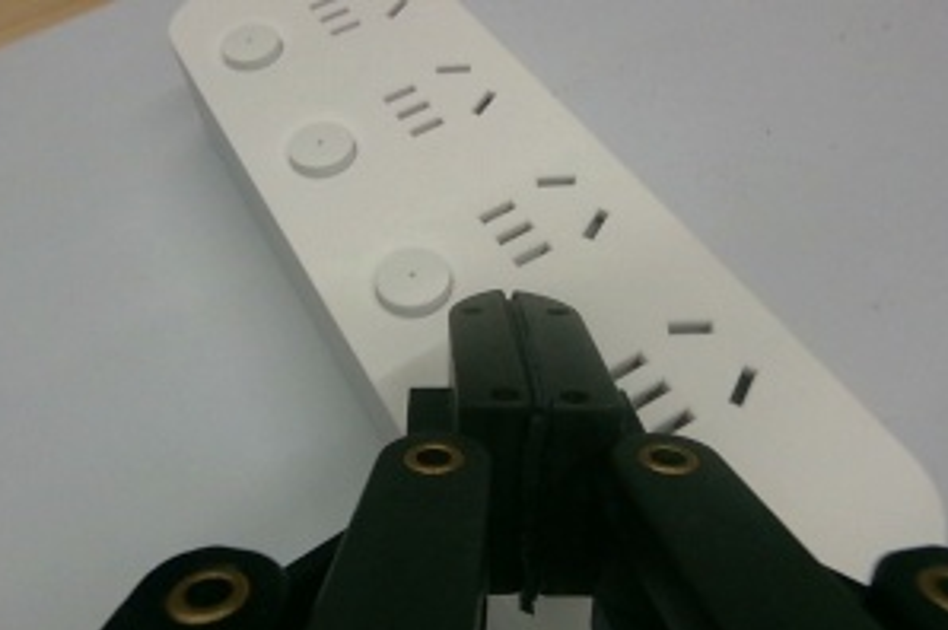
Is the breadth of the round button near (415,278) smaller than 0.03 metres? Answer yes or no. yes
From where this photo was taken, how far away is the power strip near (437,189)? 14.6 centimetres
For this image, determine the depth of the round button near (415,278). 13.4 centimetres
